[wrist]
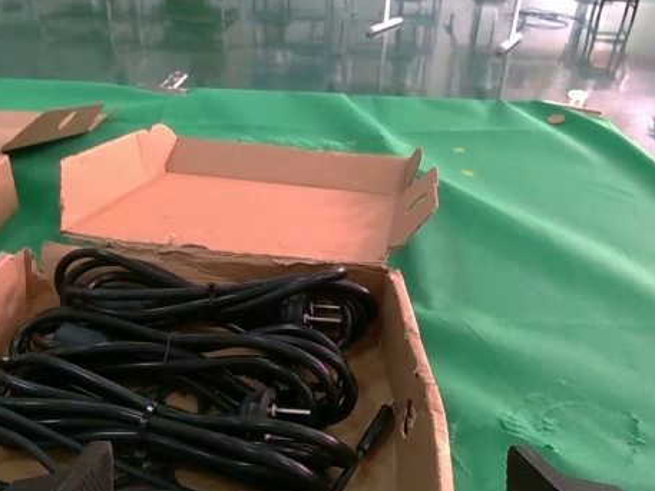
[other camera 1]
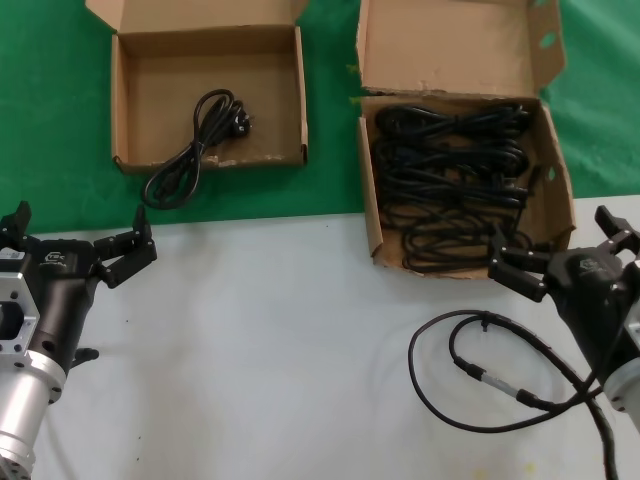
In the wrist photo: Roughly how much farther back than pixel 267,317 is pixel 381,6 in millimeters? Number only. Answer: 3423
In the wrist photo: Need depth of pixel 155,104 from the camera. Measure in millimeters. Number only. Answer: 659
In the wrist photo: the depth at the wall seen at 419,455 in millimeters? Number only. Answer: 240
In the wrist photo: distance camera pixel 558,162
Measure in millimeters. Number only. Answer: 559
